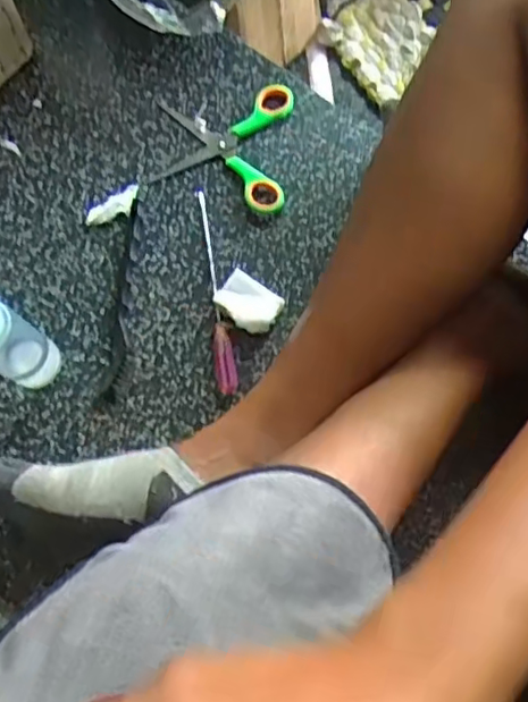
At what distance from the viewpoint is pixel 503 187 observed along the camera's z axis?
471 mm

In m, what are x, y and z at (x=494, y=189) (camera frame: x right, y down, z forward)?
(0.158, -0.110, 0.471)

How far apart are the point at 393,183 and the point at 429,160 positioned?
0.092ft

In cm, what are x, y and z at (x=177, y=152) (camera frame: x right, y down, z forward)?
(-7.6, -17.7, 63.5)

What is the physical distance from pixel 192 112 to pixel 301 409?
31.3cm

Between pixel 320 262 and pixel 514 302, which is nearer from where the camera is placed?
pixel 514 302

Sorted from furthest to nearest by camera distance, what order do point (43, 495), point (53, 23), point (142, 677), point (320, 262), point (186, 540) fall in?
point (53, 23) > point (320, 262) > point (43, 495) > point (186, 540) > point (142, 677)

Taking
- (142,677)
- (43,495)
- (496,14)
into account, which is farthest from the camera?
(43,495)

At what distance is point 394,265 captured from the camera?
49.0 centimetres

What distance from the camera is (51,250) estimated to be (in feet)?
2.02

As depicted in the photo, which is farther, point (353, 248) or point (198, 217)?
point (198, 217)

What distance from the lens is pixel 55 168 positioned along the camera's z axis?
637mm

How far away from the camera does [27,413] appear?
585mm

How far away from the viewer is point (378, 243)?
0.49m

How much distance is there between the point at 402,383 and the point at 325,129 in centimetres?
27.2

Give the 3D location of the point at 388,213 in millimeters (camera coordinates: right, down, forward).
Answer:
(87, -95, 482)

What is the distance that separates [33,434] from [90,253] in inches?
6.33

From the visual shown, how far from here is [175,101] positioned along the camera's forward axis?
0.65m

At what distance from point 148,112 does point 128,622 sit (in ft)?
1.55

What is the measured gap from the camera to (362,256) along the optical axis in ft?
1.62

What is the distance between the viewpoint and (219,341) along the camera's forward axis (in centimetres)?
58.6

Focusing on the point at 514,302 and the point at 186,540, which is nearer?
the point at 186,540

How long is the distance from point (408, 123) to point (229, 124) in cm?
22.6
